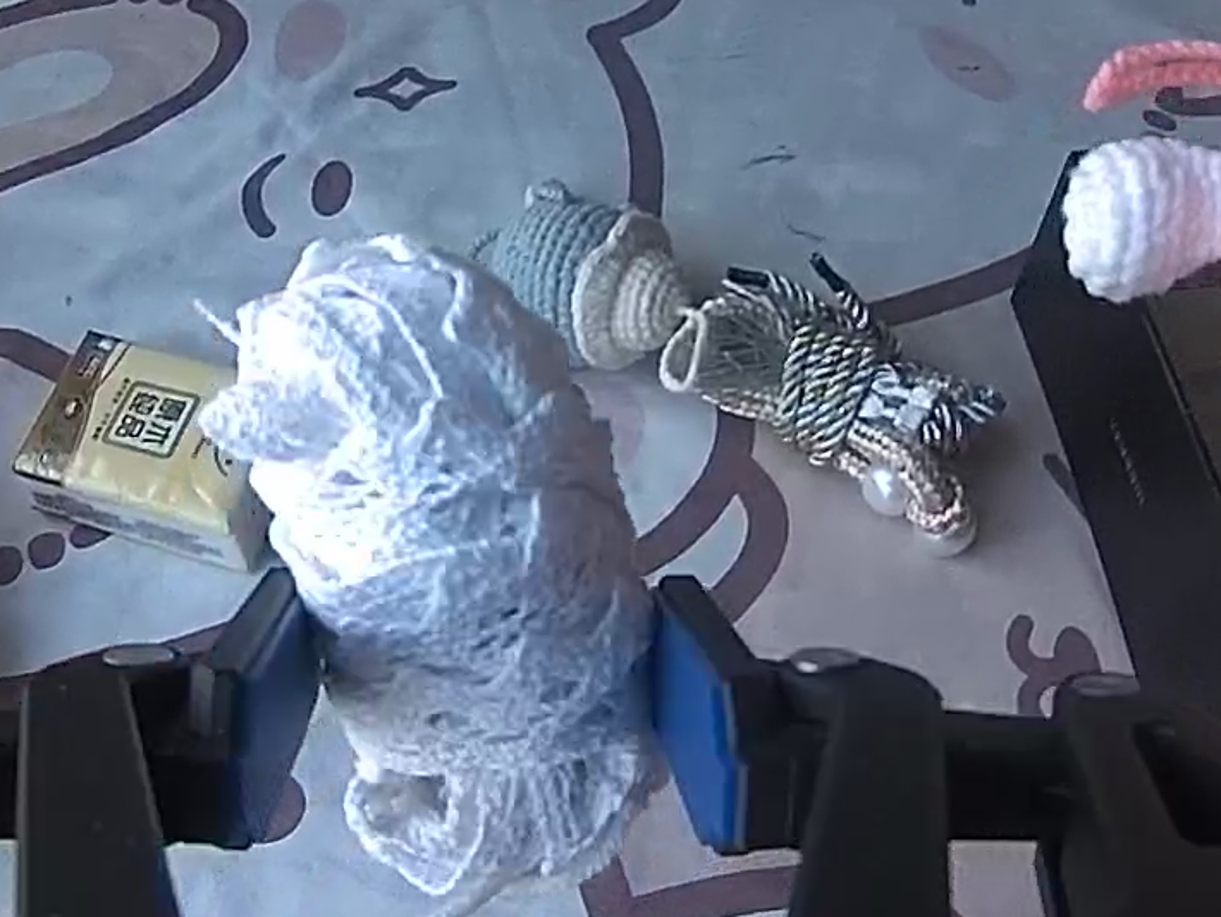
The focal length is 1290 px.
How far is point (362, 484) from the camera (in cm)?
13.3
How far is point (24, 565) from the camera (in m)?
0.358
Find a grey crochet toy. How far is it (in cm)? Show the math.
Location: (788, 356)
Edge pixels: (707, 299), (959, 450)
Size in the image = √((959 - 707)² + (450 - 299)²) = 294 px
Physical size ≈ 8.3 cm
Depth = focal length · physical size / size in the image = 1290 · 8.3 / 294 = 36.4 cm
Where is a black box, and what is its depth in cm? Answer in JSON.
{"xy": [1197, 449], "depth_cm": 28.4}
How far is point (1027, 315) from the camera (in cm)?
38.8
